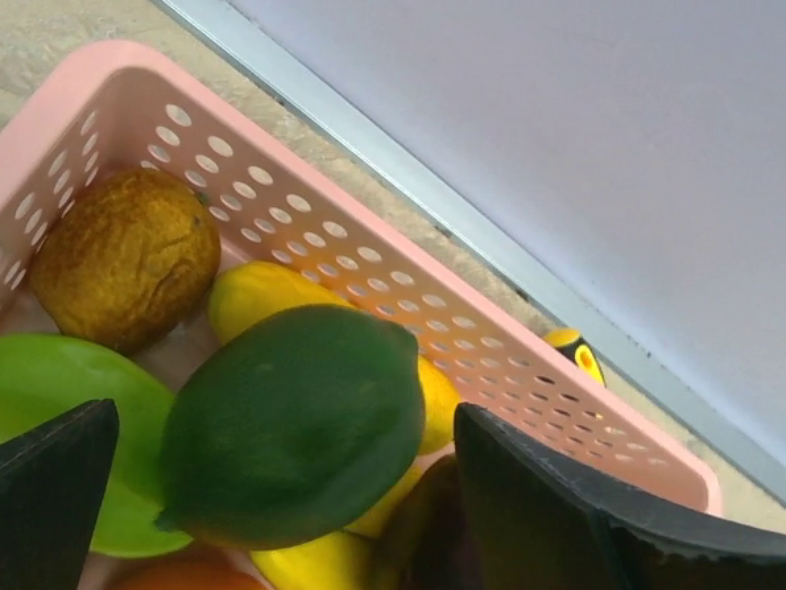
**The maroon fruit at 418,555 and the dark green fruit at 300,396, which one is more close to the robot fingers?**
the dark green fruit

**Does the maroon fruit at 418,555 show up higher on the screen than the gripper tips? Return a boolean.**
false

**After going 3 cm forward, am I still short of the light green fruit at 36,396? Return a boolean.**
false

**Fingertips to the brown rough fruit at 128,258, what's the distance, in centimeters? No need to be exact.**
8 cm

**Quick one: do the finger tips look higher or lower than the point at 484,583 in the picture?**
higher

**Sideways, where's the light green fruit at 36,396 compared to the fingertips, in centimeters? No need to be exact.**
left: 8 cm

